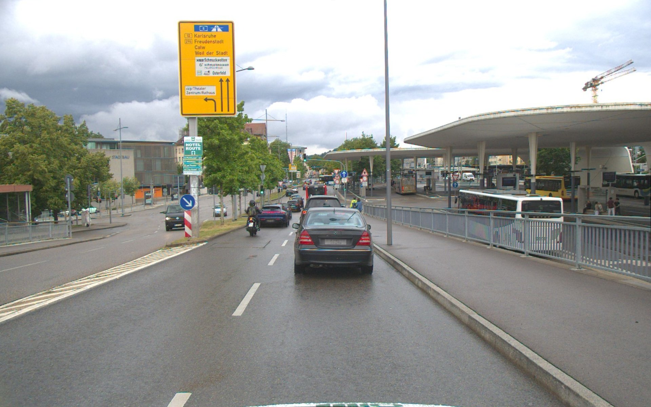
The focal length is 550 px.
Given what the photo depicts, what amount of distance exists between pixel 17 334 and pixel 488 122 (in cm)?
3221

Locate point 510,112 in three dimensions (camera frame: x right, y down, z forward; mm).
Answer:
(10522, -4913, 32099)

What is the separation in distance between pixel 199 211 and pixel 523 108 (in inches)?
801

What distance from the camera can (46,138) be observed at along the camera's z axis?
48.8 metres

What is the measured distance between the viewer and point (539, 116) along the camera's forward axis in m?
31.5

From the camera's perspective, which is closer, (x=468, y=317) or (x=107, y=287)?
(x=468, y=317)

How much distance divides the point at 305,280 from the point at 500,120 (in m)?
25.9

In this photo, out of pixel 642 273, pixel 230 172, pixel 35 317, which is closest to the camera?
pixel 35 317

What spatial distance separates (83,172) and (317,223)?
46418 mm

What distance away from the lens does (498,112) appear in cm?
3279

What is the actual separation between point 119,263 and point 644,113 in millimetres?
28242

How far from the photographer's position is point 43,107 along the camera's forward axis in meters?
56.8

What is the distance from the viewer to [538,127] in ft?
110

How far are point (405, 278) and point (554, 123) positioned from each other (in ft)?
82.6

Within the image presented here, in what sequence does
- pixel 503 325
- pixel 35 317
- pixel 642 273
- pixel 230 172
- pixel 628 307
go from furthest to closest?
pixel 230 172 > pixel 642 273 > pixel 35 317 > pixel 628 307 > pixel 503 325

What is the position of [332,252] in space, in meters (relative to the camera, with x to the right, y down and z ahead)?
(0.03, 0.97, 10.72)

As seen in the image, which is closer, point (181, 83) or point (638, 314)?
point (638, 314)

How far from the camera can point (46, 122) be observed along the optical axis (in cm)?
4993

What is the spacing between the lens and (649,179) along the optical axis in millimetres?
67409

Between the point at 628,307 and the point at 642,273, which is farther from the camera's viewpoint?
the point at 642,273

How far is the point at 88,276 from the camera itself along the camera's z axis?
39.9ft

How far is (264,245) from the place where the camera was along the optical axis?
774 inches

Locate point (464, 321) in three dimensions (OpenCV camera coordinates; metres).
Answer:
(1.73, 1.49, 7.08)
